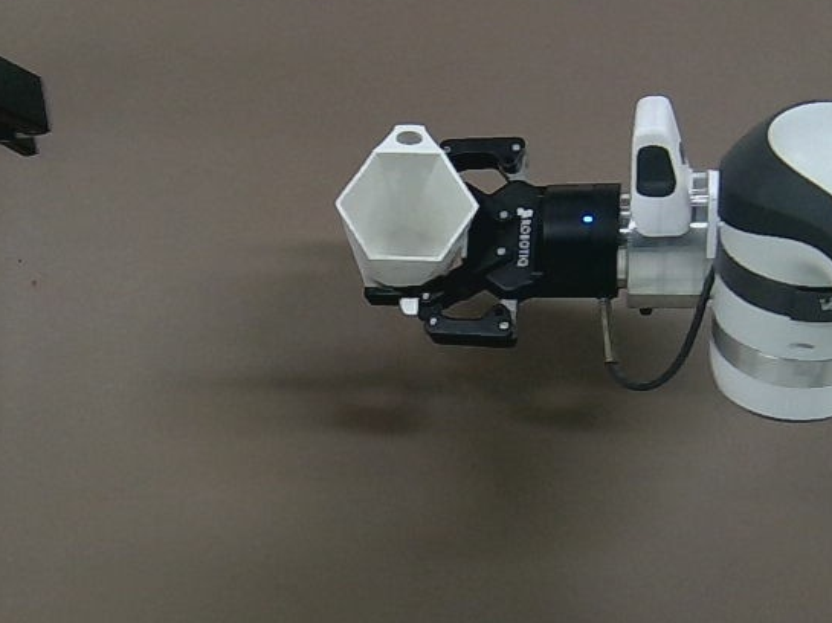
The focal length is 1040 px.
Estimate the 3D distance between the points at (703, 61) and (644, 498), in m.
0.373
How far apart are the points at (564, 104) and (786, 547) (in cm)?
40.9
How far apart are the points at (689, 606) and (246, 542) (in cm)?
36.2
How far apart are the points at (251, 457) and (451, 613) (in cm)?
20.6
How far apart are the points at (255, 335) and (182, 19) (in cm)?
27.8
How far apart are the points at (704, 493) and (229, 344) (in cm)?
40.7
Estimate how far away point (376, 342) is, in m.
0.856
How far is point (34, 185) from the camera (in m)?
0.872
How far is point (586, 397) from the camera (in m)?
0.853
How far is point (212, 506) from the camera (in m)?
0.844
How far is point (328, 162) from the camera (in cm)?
87.5
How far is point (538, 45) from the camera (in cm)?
88.0
